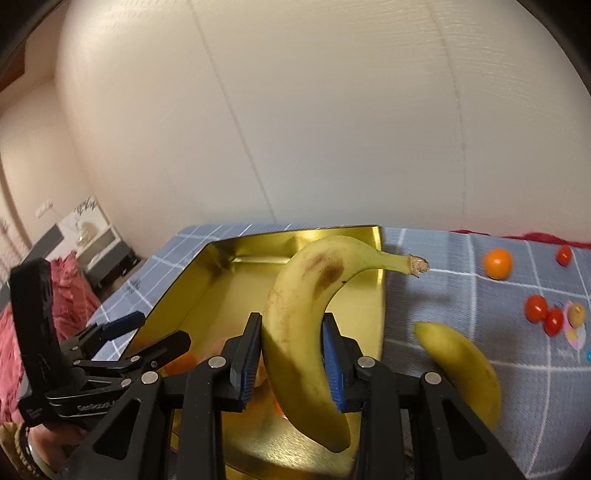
| the spotted yellow banana at x=299, y=295 to the point at x=126, y=140 straight line (centimeters) | 97.6 |
| the point at x=376, y=227 to the point at x=277, y=247 straight line (centimeters) | 14.5 |
| the point at x=302, y=267 to the point at x=344, y=170 straight line (centimeters) | 28.5 |
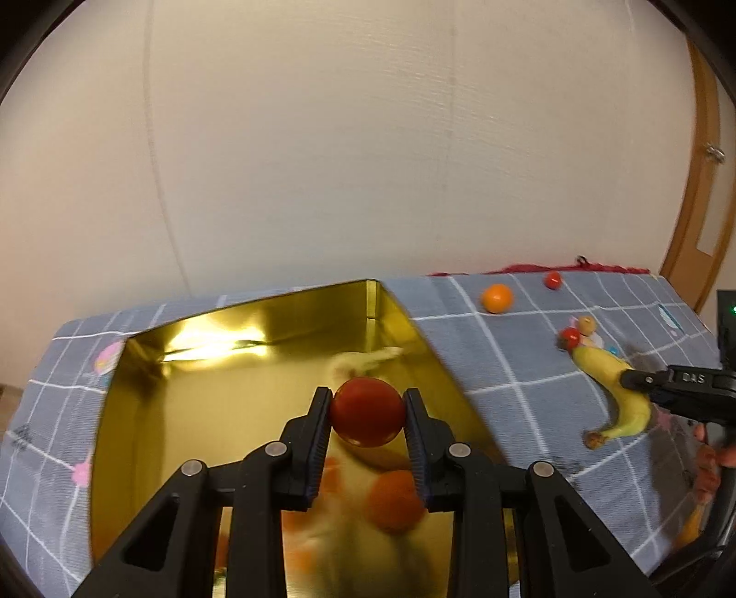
| the point at x=455, y=263 to the red tomato at x=369, y=412 straight line (centimeters) | 36.6 |
| the point at x=220, y=412 to the point at x=278, y=175 straight line (centimeters) | 27.6 |
| the point at x=221, y=434 to the point at x=390, y=391 straight line (centimeters) | 17.0 |
